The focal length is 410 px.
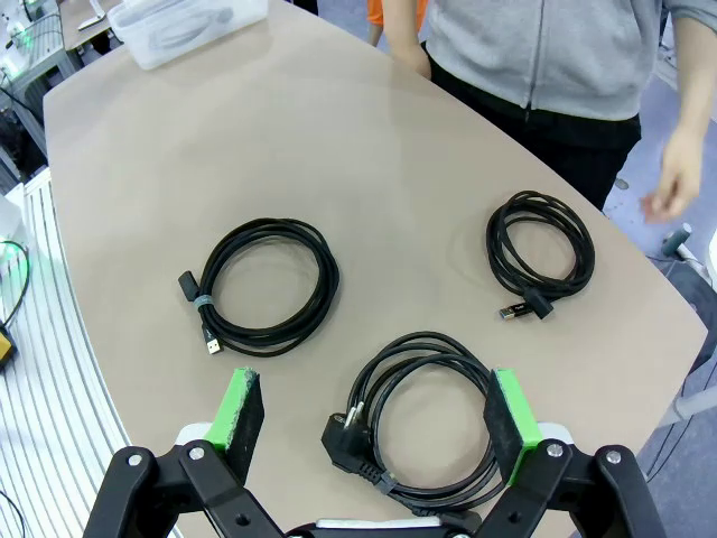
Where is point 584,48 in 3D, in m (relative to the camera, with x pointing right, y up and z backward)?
(0.301, 0.311, -0.427)

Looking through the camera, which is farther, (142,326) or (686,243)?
(686,243)

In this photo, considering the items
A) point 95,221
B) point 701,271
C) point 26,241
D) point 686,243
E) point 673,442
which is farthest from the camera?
point 686,243

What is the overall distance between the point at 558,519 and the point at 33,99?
221.2cm

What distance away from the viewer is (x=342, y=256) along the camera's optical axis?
0.436m

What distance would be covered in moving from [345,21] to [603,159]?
2432 millimetres

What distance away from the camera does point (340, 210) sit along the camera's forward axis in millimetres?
466

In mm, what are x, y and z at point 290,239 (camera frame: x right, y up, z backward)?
(-79, 44, -449)

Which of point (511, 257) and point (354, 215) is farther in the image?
point (354, 215)

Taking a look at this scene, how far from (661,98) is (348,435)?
3038 millimetres

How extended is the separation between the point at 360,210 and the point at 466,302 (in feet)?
0.529

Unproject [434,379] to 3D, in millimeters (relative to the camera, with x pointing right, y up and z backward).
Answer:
(68, -94, -370)

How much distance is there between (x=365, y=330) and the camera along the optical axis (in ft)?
1.297

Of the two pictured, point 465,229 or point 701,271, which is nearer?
point 465,229

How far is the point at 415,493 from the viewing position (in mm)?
302

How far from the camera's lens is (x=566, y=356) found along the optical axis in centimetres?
37.4

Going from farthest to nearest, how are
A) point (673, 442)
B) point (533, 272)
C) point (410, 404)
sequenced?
point (673, 442)
point (533, 272)
point (410, 404)

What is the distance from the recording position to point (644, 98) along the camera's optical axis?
2020mm

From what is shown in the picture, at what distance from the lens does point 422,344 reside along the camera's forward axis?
378mm

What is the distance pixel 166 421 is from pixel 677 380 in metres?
0.551

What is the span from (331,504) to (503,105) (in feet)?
1.966

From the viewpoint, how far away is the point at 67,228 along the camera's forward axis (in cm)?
47.5

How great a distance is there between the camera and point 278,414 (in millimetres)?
357
